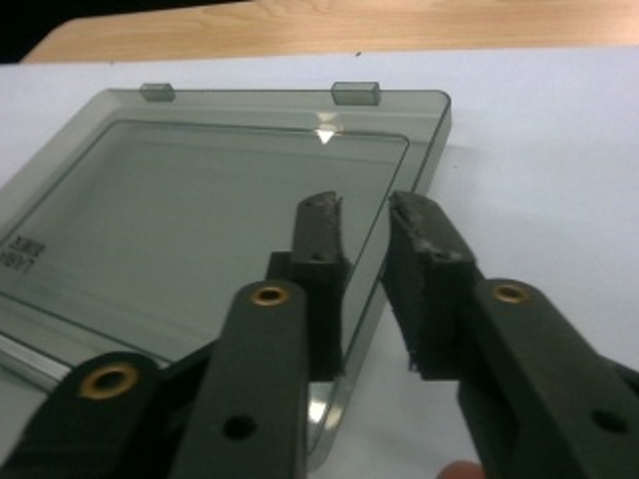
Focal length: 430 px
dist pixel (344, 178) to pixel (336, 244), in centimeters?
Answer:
roughly 10.2 centimeters
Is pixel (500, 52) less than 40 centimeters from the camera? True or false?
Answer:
true
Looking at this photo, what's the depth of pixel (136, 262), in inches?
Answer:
roughly 7.6 inches
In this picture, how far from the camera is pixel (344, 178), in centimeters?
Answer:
roughly 18.2 centimeters
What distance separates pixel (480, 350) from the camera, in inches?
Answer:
roughly 2.7 inches
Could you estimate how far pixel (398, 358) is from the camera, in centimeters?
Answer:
roughly 13.7 centimeters
